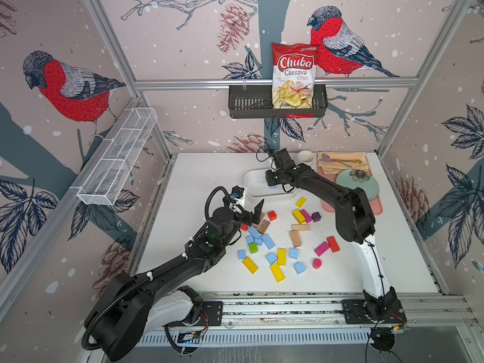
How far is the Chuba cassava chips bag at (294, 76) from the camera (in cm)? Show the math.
Edges: (272, 75), (315, 76)
Physical size: about 16.6 cm
Apparent size = sqrt((315 - 272)^2 + (76 - 75)^2) = 43 px
Focal length: about 220 px
Depth = focal length * physical size / apparent size = 220 * 16.6 / 43 = 84.9 cm
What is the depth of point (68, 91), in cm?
65.9
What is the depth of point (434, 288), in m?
0.81
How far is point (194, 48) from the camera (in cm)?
86.3
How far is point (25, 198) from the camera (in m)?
0.53
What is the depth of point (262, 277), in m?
0.82
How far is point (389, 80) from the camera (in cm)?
94.2
